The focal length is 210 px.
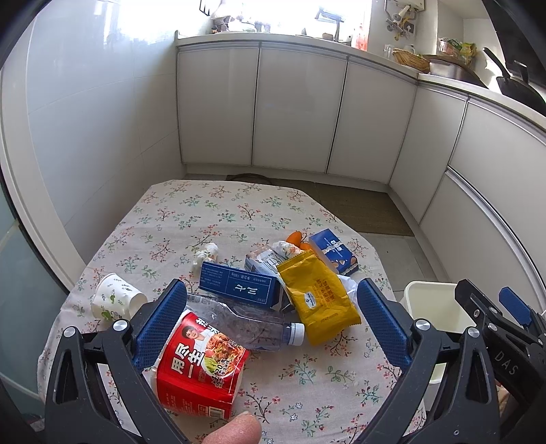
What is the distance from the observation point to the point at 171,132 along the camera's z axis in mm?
874

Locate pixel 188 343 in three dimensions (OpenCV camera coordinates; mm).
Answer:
(-85, 121, 176)

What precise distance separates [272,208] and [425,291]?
1.344ft

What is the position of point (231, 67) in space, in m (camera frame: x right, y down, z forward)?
(-0.185, -0.706, 0.745)

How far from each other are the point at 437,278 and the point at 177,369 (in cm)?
95.6

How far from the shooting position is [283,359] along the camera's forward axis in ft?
0.809

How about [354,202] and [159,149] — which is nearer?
[159,149]

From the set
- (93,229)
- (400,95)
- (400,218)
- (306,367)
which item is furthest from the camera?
(400,218)

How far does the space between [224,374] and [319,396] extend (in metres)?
0.143

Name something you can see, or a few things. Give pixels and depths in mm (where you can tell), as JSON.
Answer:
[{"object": "white wall", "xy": [85, 120]}, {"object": "blue biscuit box", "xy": [334, 251], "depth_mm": 385}, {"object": "yellow snack bag", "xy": [317, 297], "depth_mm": 273}, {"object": "clear plastic bottle", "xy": [249, 324]}, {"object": "dark blue carton", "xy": [239, 285], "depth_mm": 261}, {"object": "floral tablecloth", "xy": [212, 212], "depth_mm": 461}]

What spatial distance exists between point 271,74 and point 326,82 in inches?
9.90

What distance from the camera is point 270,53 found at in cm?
70.5

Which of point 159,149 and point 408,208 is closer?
point 159,149

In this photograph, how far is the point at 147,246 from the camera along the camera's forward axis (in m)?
0.373

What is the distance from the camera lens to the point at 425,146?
2.450ft

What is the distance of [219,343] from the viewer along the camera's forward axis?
190 mm

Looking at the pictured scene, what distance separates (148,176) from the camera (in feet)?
2.455

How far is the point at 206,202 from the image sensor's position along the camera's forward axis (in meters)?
0.485
